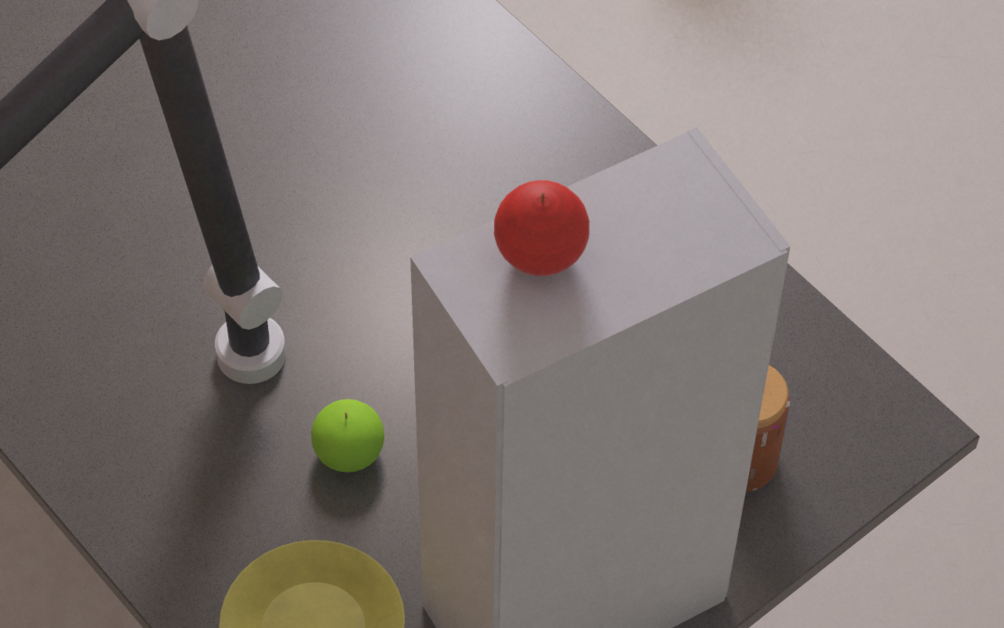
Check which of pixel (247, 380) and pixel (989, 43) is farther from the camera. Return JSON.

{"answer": "pixel (989, 43)"}

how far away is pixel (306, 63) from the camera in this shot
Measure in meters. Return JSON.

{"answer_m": 3.14}

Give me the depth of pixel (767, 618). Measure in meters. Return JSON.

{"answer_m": 3.69}

